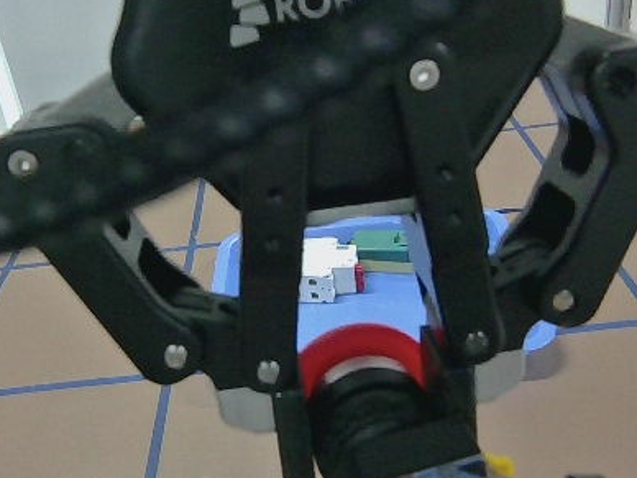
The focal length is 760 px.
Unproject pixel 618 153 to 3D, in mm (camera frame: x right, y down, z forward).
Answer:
(59, -17, 154)

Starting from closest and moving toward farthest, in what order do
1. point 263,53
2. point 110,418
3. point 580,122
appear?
1. point 263,53
2. point 580,122
3. point 110,418

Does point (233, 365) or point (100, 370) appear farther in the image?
point (100, 370)

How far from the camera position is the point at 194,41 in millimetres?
138

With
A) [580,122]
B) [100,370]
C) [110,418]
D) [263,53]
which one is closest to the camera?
[263,53]

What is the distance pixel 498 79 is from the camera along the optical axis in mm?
149

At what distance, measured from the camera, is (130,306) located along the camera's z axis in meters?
0.157

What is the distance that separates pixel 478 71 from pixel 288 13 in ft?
0.127

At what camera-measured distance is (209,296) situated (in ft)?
0.575

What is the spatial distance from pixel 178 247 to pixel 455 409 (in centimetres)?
82.7

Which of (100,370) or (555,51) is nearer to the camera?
(555,51)

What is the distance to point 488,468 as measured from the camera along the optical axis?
0.504 ft

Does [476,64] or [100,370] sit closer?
[476,64]

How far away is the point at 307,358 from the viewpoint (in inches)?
7.28

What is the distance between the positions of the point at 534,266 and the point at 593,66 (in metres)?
0.044

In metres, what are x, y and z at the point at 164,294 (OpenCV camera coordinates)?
(-0.035, 0.013, 0.173)

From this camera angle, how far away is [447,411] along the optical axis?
0.173 meters

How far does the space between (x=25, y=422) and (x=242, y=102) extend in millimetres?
674

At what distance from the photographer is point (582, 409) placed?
66.0cm

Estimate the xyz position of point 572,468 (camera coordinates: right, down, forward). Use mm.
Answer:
(198, 179, 608)

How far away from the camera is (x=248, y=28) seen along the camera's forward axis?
0.451 ft

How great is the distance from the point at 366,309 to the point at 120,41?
0.686 m
